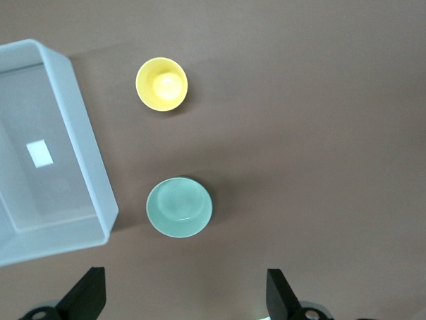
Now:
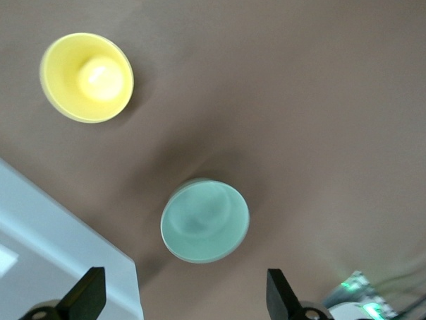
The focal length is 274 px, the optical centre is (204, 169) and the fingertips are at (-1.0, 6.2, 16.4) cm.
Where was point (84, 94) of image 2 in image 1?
[153, 89]
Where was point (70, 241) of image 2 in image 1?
[93, 170]
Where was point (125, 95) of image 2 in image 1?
[175, 102]
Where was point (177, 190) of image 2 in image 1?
[174, 177]
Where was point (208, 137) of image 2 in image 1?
[212, 156]
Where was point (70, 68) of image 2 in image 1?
[154, 71]
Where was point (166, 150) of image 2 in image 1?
[182, 149]
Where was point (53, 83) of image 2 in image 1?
[141, 75]
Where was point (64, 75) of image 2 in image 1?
[149, 74]
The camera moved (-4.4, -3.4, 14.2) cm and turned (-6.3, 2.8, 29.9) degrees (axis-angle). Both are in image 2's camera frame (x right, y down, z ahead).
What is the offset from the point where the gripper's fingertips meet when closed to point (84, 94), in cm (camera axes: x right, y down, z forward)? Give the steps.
In image 1: (153, 89)
Lens distortion: small
Without the rotation = (153, 89) rotated by (6.3, -2.8, -29.9) degrees = (95, 97)
Disparity in x = 95 - 84 = 11 px
Pixels from centre = 95 - 204 = -109 px
Depth = (focal length * move right - pixels from centre * move ahead) / disparity = (274 * (-4.4) - (-109) * 14.2) / 11 = (-1205.6 - (-1547.8)) / 11 = 342.2 / 11 = 31.1 cm
Right of the camera: about -13.7 cm
Down from the camera: about -8.7 cm
Offset = (right, down, depth) - fingertips = (-13.7, -8.7, 31.1) - (-1.0, 6.2, 16.4) = (-12.7, -14.9, 14.7) cm
Between the fingers? no
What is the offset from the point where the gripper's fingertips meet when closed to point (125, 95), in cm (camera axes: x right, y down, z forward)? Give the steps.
In image 1: (175, 102)
Lens distortion: small
Without the rotation = (175, 102) rotated by (6.3, -2.8, -29.9) degrees = (122, 98)
Disparity in x = 122 - 125 = -3 px, too small to triangulate
Depth by eye: about 27.7 cm
Right of the camera = (x - centre x) * depth / focal length = (125 - 204) * 27.7 / 274 = -8.0 cm
Down from the camera = (y - centre y) * depth / focal length = (95 - 169) * 27.7 / 274 = -7.5 cm
Offset = (right, down, depth) - fingertips = (-8.0, -7.5, 27.7) - (-1.0, 6.2, 16.4) = (-7.0, -13.7, 11.3) cm
Between the fingers? no
